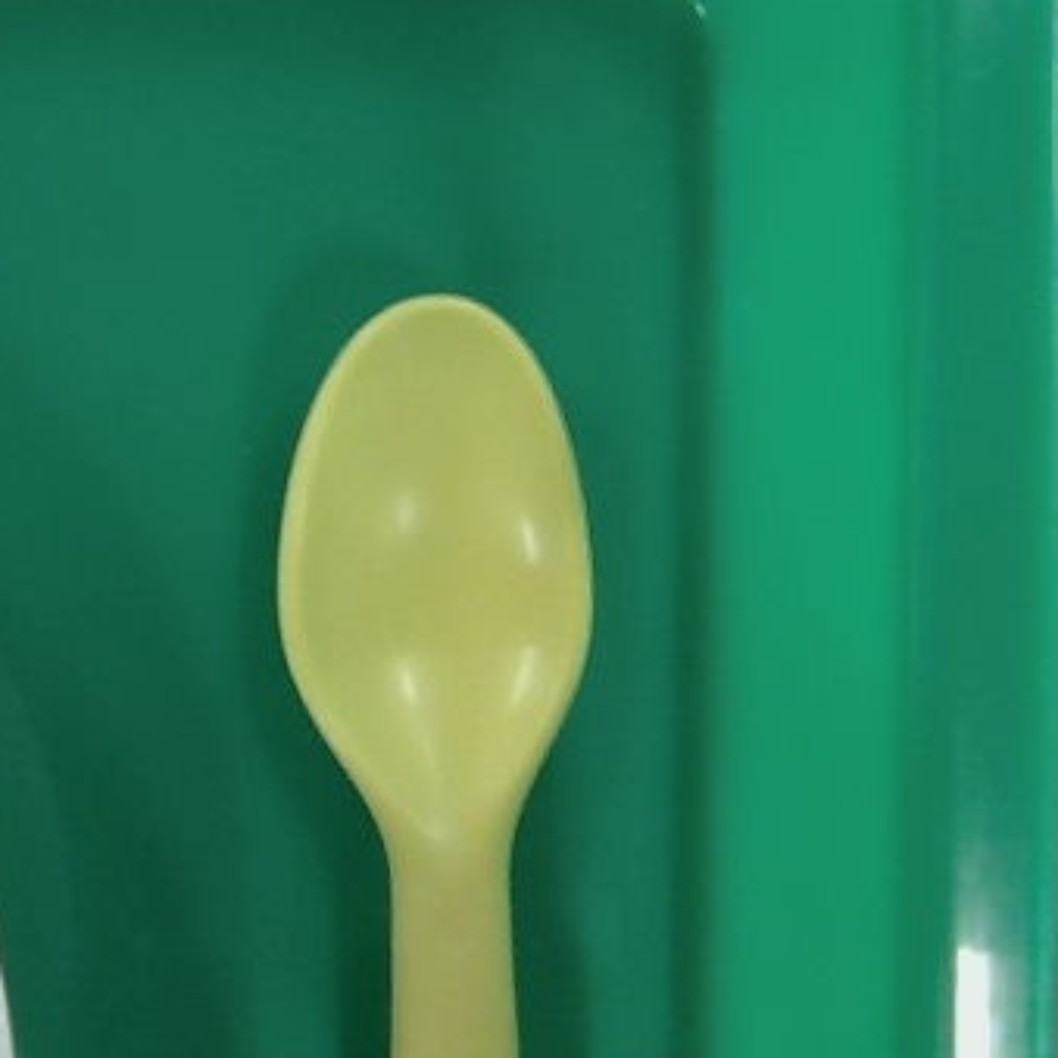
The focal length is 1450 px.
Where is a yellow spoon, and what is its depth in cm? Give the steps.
Position in the image: (432, 575)
Opposite edges: (307, 702), (566, 702)
Size in the image = 566 − 307 = 259 px
Actual size ≈ 2.7 cm
Distance = focal length × actual size / size in the image = 1450 × 2.7 / 259 = 15.1 cm
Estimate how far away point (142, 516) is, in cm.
16.4
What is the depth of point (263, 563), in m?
0.164
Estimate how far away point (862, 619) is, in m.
0.144
